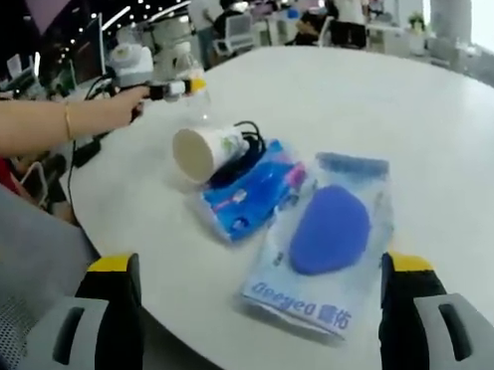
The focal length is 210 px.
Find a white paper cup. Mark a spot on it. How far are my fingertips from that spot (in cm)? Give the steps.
Where the fingertips would meet: at (275, 250), depth ~ 12.8 cm
White paper cup: at (204, 148), depth ~ 24.2 cm
Forward = object depth - fingertip depth = 24.2 - 12.8 = 11.4 cm
Right of the fingertips ~ -7.4 cm
Down from the fingertips ~ -7.4 cm
Distance = sqrt(forward**2 + right**2 + down**2) = sqrt(11.4**2 + (-7.4)**2 + (-7.4)**2) = 15.5 cm
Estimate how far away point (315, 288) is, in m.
0.160
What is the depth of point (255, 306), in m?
0.160
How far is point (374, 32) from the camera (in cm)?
215.9
